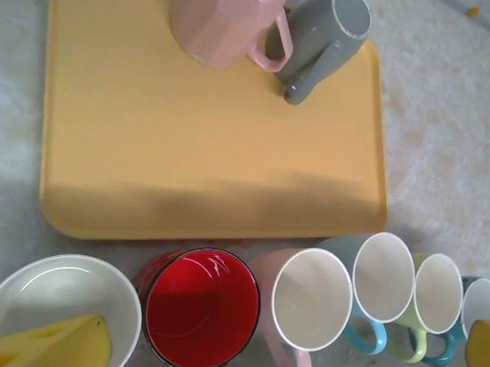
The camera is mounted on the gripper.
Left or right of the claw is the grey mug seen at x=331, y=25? right
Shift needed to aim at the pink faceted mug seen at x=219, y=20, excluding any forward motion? 0.058m left, then 0.080m up
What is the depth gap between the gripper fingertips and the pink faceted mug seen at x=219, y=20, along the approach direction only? approx. 0.269m
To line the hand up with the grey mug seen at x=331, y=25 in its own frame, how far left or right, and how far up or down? 0.040m right, then 0.077m up
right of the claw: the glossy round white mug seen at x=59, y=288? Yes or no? no
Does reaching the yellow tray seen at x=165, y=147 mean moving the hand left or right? left
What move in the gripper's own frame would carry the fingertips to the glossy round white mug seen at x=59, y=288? 0.180m left, then 0.110m down, then 0.152m forward
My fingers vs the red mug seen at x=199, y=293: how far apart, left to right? 0.082m left
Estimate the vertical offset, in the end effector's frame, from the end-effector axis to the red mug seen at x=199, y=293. 0.147m down
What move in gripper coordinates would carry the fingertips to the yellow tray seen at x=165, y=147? 0.116m left, then 0.027m down, then 0.256m forward
